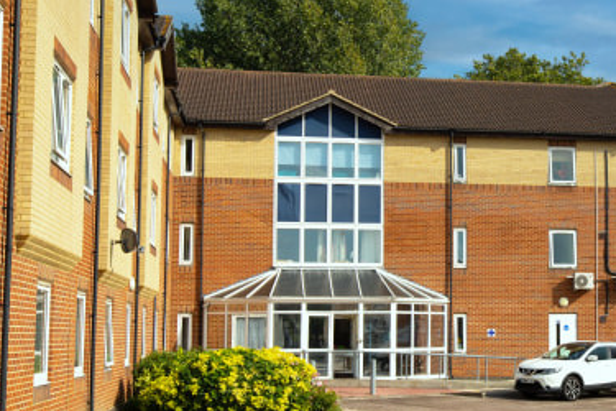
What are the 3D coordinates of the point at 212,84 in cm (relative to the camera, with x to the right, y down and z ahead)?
(-318, -404, 3765)

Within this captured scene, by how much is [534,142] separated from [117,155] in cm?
1963

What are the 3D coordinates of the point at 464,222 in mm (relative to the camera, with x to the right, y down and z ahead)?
(4930, 548, 35345)

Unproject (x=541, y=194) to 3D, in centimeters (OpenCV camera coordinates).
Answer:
(748, -34, 3570)

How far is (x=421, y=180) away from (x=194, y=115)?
24.1 feet

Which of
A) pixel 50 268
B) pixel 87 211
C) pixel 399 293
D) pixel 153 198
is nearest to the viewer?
pixel 50 268

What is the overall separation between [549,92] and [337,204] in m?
9.75

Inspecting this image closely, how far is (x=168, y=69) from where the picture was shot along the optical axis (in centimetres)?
2933

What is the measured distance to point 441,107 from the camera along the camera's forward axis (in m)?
37.0

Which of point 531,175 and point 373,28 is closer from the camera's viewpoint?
point 531,175

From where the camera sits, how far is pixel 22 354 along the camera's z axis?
12.8m

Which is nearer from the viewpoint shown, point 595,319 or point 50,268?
point 50,268

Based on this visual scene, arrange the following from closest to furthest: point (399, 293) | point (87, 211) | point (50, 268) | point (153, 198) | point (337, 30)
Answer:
point (50, 268) → point (87, 211) → point (153, 198) → point (399, 293) → point (337, 30)

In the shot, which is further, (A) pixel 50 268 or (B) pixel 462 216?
(B) pixel 462 216

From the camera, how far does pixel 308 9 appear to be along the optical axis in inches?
2145

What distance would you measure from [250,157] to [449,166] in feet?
20.6

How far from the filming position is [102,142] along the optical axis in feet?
58.5

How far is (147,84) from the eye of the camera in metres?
24.4

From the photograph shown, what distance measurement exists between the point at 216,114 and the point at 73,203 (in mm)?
20547

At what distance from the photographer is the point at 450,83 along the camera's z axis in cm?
3957

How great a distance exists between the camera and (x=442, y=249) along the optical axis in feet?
116

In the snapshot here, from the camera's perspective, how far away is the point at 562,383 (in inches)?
1125

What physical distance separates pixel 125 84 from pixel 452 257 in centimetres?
1736
